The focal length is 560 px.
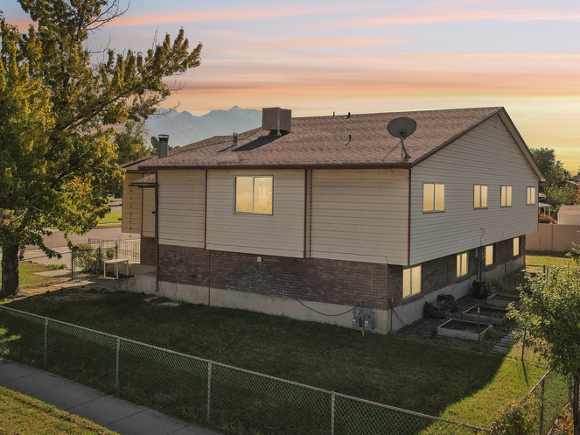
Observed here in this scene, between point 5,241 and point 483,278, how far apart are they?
19878 millimetres

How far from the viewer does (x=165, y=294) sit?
23683mm

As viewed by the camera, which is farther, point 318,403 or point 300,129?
point 300,129

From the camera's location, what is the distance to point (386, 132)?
20.6 meters

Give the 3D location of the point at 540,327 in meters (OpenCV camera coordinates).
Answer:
(4.14, 1.83, 8.98)

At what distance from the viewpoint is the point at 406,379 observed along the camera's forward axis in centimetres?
1382

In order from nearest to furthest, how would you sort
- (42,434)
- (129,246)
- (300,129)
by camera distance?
1. (42,434)
2. (300,129)
3. (129,246)

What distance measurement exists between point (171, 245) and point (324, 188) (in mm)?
7781

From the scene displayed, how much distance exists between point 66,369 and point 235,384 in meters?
4.50

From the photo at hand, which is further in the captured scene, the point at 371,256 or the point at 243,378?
the point at 371,256

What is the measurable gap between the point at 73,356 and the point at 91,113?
11.8 m

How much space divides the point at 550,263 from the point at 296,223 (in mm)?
22008

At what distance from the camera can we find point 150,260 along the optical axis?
26.6 metres

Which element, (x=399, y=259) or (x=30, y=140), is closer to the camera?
(x=399, y=259)

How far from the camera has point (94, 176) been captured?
24.6 metres

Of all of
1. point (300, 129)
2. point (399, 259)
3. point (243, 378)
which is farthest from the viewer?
point (300, 129)

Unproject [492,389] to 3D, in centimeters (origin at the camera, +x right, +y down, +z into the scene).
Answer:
(487, 411, 1316)

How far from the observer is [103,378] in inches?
553

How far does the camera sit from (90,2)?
25.2 meters

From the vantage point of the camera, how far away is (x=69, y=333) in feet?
57.9

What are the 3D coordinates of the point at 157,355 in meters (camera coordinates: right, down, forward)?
(-3.56, 3.72, 15.61)

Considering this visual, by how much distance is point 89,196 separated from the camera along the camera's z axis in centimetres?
2418

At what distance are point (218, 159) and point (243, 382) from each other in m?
10.1
